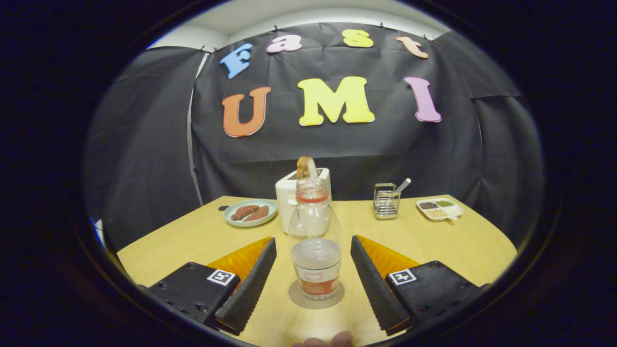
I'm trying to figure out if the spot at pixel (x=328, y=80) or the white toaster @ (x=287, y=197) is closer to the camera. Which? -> Comparing how far the spot at pixel (x=328, y=80) and the white toaster @ (x=287, y=197) are from the camera, the nearer is the white toaster @ (x=287, y=197).
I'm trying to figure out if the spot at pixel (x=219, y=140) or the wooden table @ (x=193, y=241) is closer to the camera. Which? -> Comparing how far the spot at pixel (x=219, y=140) and the wooden table @ (x=193, y=241) are from the camera, the nearer is the wooden table @ (x=193, y=241).
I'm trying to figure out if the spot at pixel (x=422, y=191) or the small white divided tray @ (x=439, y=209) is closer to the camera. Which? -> Comparing how far the spot at pixel (x=422, y=191) and the small white divided tray @ (x=439, y=209) are from the camera, the nearer is the small white divided tray @ (x=439, y=209).
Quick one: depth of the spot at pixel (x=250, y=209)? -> The spot at pixel (x=250, y=209) sits 51.8 cm from the camera.
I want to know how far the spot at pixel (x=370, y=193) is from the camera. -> The distance from the camera to the spot at pixel (x=370, y=193) is 66.3 cm.
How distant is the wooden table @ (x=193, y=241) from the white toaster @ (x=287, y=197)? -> A string stretched from the white toaster @ (x=287, y=197) to the wooden table @ (x=193, y=241) would measure 35.5 cm.
